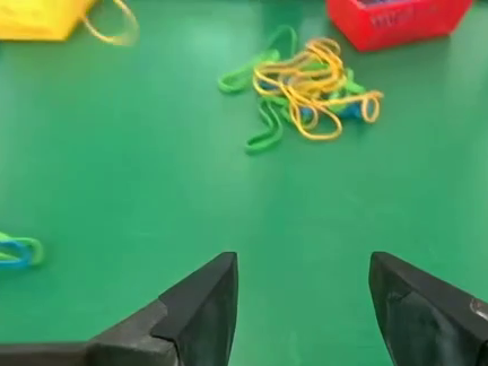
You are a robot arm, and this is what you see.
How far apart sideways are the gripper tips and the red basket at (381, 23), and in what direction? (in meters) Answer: right by 0.106 meters
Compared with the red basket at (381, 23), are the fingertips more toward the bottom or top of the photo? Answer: bottom
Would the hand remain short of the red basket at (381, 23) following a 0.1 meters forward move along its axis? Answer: yes
